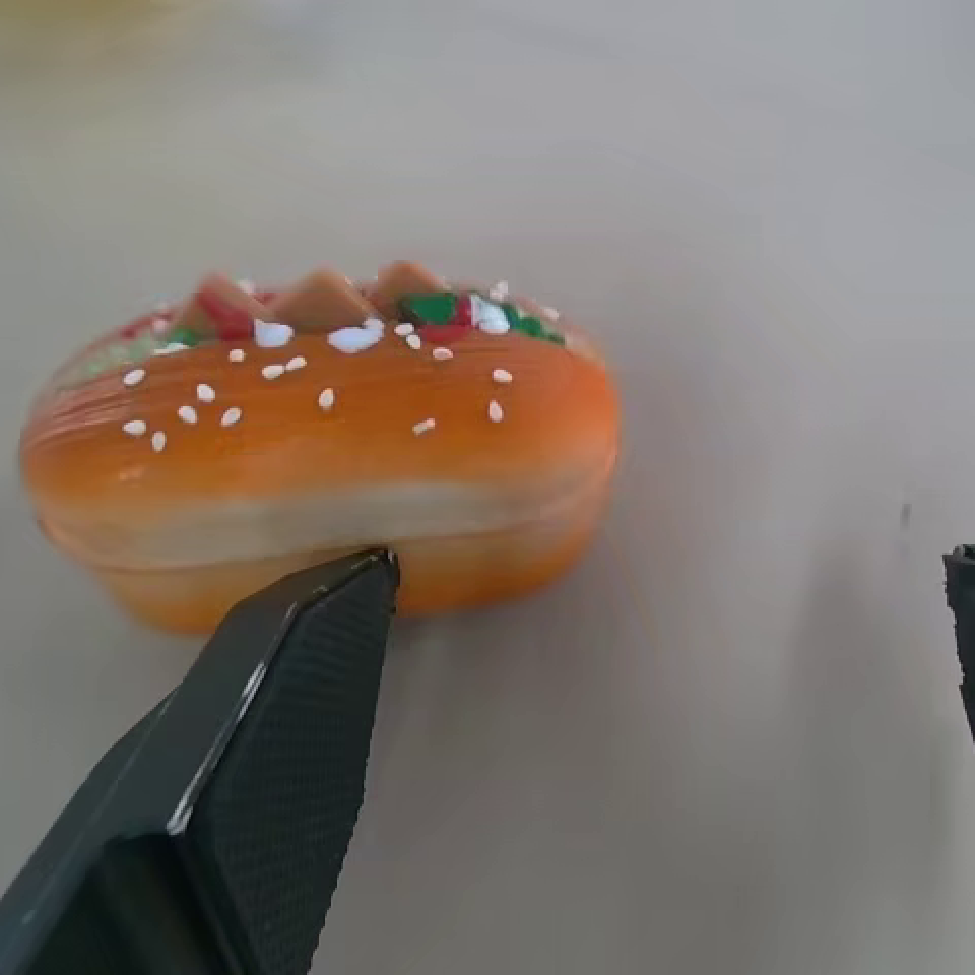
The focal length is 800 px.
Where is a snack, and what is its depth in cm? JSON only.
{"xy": [319, 456], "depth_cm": 9.8}
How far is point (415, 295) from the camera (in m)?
0.10
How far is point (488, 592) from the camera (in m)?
0.11
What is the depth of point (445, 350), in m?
0.10
